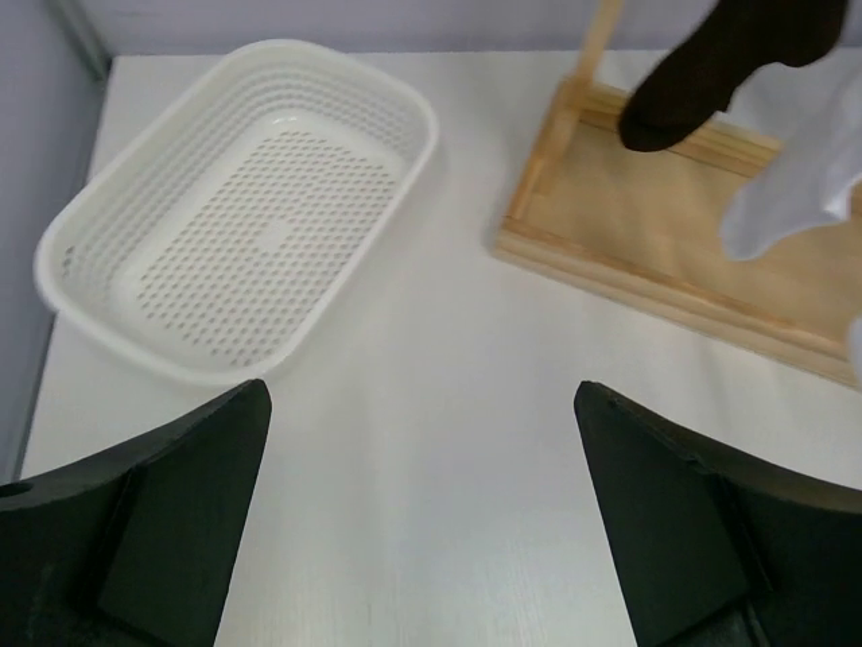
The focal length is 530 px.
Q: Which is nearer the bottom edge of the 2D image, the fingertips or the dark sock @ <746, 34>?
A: The fingertips.
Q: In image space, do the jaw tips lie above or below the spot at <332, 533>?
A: Above.
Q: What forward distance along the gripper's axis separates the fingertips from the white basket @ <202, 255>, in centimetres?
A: Approx. 31.1 centimetres.
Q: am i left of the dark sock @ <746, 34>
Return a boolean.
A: True
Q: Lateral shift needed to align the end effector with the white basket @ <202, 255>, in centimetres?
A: Left 23.0 centimetres.
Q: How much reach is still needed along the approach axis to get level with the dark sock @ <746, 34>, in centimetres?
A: Approx. 33.0 centimetres.
